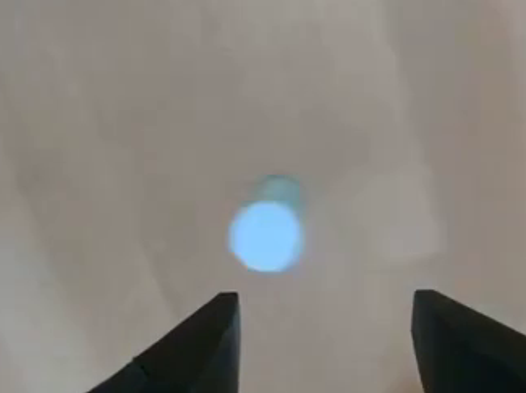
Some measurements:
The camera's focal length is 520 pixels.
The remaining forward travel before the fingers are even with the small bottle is 7.7cm.
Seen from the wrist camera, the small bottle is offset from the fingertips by 1.3cm left.
